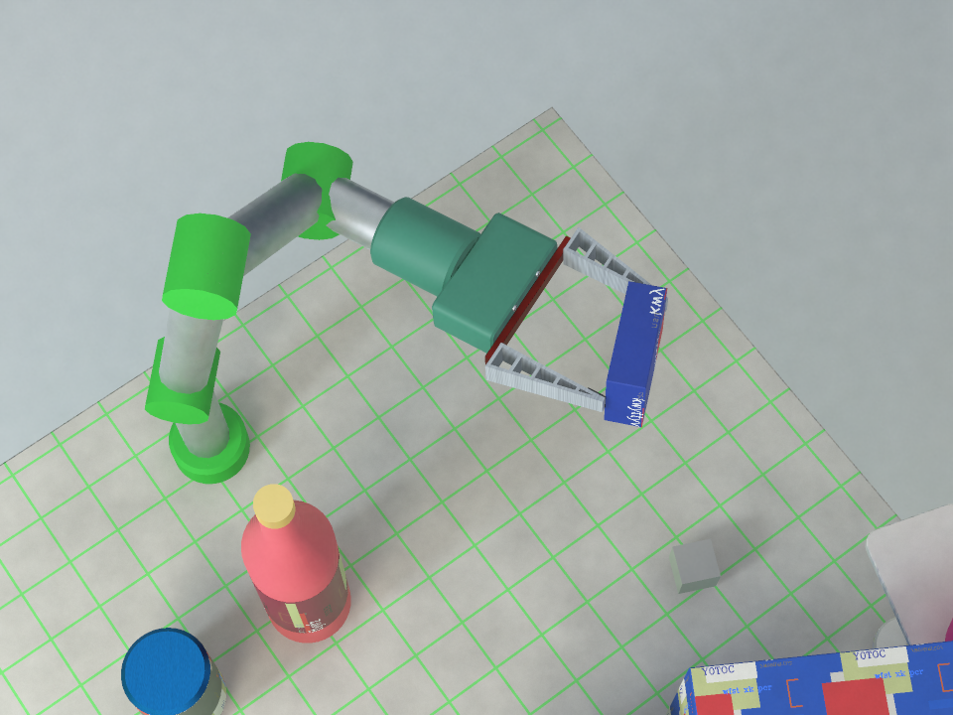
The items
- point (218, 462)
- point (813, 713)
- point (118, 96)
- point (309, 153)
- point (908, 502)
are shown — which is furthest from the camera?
point (118, 96)

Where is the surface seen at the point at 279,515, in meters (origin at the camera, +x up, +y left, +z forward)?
(-0.118, 0.146, 1.359)

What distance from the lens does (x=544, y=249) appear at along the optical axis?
1.38 meters

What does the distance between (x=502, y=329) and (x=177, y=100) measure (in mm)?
1528

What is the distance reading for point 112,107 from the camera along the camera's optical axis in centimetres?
276.8

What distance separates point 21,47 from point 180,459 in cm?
135.4

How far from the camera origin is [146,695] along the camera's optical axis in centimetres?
150.2

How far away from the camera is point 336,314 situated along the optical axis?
1746mm

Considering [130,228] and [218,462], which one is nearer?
[218,462]

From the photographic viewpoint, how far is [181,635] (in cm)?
152.1

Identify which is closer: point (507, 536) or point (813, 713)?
point (813, 713)

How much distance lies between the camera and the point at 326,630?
1604 mm

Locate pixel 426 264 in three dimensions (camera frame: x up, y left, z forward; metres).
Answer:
(0.070, 0.038, 1.379)

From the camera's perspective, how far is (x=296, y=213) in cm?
137.4

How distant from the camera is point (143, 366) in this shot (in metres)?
2.61

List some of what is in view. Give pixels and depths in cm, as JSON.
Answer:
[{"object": "box", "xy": [634, 354], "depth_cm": 132.3}]

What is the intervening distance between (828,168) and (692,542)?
4.047 ft

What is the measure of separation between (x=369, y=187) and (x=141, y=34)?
1.455ft
